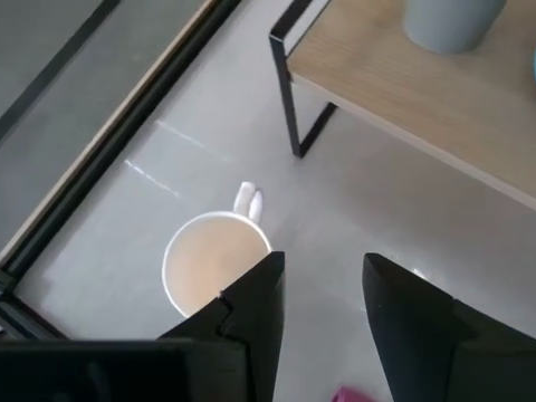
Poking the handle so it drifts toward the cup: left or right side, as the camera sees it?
left
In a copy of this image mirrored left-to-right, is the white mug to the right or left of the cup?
right
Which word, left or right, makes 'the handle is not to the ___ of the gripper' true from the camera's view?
right
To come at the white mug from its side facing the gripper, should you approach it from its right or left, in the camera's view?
right
